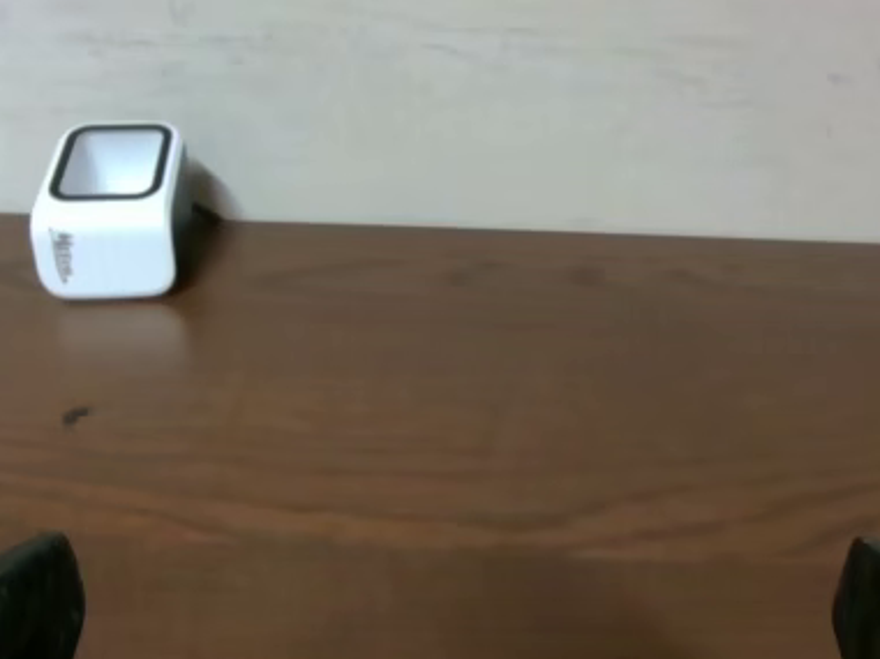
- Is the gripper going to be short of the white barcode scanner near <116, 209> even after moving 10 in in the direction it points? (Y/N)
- Y.
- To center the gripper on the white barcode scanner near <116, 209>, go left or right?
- Left.
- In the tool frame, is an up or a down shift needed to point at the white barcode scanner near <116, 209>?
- Down.
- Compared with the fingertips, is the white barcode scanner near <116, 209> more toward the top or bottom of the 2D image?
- Top.
